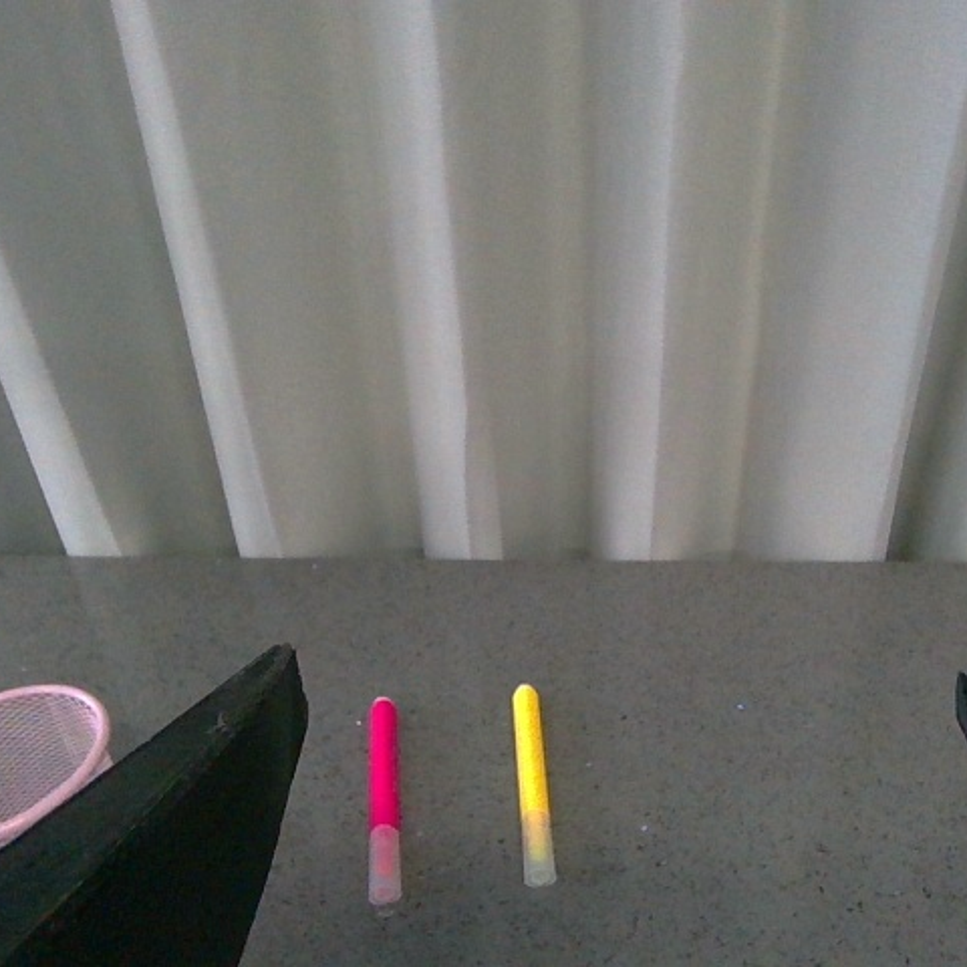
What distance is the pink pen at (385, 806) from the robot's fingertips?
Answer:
37.0 centimetres
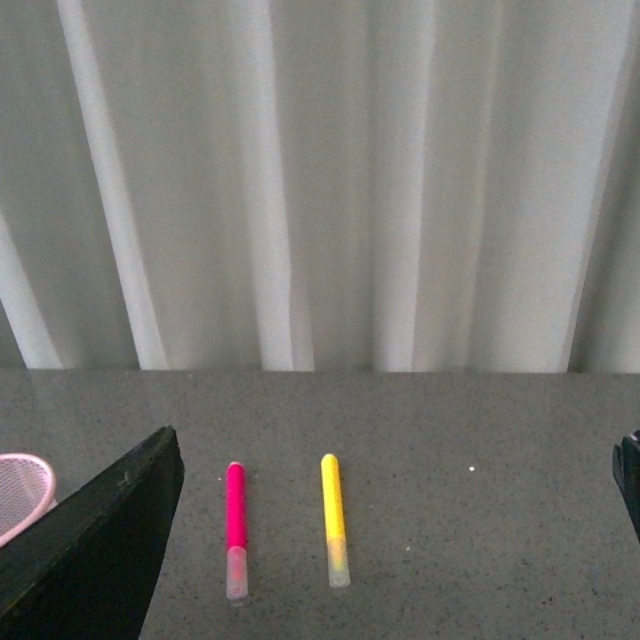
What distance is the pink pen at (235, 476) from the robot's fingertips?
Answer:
41.4 centimetres
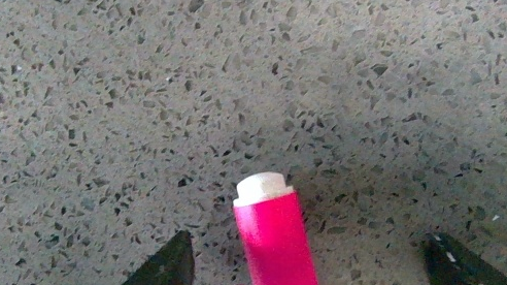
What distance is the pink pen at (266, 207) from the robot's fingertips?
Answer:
1.9 centimetres
